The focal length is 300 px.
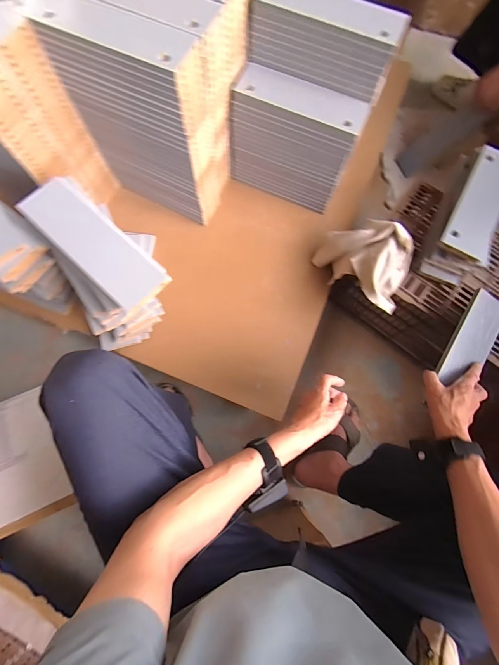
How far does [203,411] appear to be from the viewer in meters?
0.820

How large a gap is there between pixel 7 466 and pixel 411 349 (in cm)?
96.1

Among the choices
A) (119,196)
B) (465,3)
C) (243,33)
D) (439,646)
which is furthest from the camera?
(465,3)

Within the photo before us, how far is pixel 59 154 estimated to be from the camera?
0.617 metres

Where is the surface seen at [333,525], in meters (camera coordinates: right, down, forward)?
(0.211, 0.485, 0.754)

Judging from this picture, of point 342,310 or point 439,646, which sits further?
point 342,310

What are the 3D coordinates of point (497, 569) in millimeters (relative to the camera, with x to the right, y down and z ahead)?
(288, 275, 347)

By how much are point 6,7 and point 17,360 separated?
769 mm

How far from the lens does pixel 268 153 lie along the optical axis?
2.352 feet

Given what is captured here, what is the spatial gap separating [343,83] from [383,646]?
838mm

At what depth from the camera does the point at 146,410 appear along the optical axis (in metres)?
0.397

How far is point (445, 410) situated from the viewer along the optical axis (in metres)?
0.504

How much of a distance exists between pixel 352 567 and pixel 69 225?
666 millimetres

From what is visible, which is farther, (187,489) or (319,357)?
(319,357)

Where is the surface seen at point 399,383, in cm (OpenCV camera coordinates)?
(42.0, 14.2, 83.9)

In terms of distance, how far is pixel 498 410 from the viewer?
767mm

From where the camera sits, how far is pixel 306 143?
65.7cm

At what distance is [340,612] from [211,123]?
0.781 meters

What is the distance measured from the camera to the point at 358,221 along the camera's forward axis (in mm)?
854

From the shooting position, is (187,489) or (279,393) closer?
(187,489)

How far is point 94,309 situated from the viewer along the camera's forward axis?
537mm

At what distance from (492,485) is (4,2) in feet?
3.386

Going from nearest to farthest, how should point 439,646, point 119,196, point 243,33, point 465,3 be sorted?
1. point 439,646
2. point 243,33
3. point 119,196
4. point 465,3
